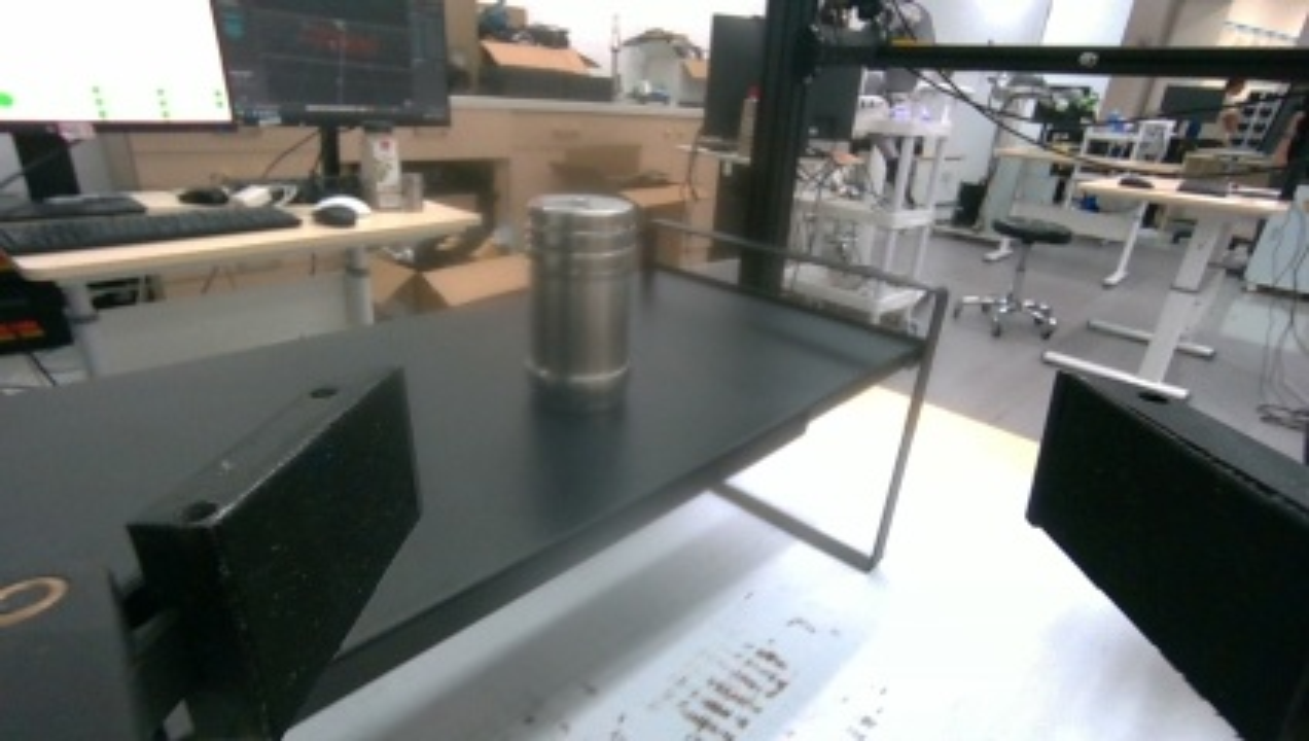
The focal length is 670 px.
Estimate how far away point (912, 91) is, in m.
2.57
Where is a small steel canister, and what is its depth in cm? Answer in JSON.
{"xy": [578, 223], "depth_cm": 23.6}
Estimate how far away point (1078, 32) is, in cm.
448.2
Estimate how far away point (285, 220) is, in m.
1.26
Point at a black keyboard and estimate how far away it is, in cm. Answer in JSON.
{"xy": [29, 239], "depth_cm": 102.4}
